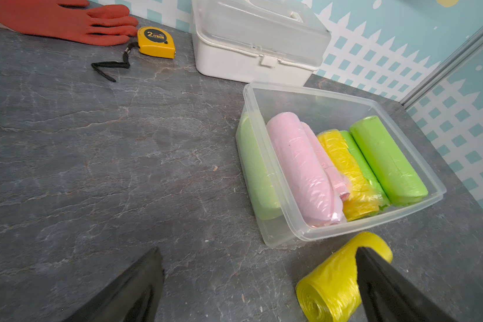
Looking down the gripper's axis, the fingertips are behind the storage box at (327, 110) by 289mm.
You point straight at the yellow roll at (327, 290) after moving 69mm to the right and 115mm down.
The side-to-side move that centers the gripper on the storage box at (327, 110) is 129mm to the right.
To reach the green roll at (403, 186), the hand has to go right.
The pink roll at (319, 203) is positioned to the gripper's right.
